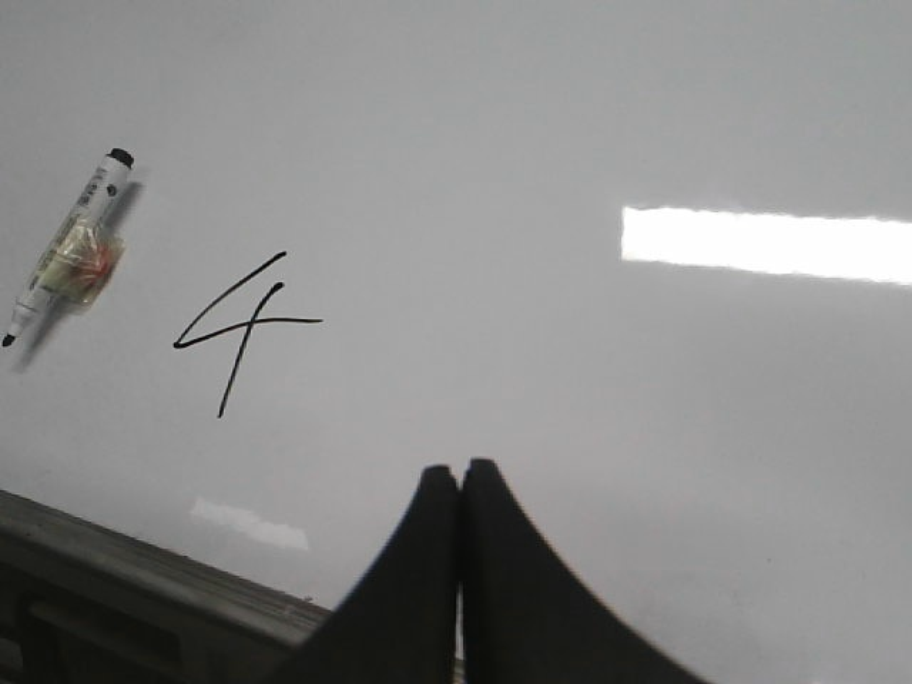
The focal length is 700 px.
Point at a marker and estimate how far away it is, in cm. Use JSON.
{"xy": [106, 184], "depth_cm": 41.7}
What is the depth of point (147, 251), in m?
0.42
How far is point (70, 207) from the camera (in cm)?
44.6
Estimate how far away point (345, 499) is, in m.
0.33
